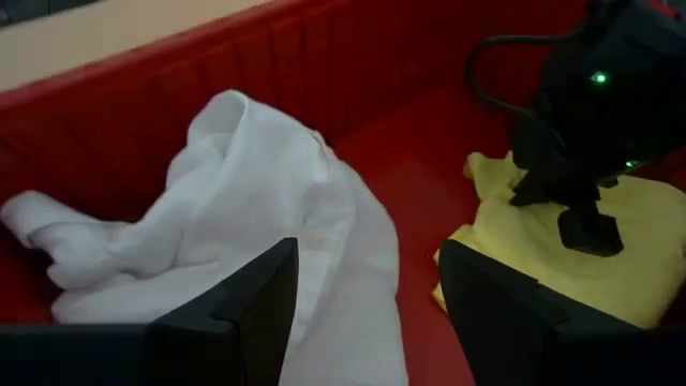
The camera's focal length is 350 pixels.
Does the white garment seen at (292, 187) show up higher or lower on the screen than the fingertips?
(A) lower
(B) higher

B

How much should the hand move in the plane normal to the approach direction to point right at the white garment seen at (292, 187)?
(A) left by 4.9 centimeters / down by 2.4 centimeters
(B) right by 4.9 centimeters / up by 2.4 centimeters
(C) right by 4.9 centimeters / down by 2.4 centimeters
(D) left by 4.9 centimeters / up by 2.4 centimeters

A

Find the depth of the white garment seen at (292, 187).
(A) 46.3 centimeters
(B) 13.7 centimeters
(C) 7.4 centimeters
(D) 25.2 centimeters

D

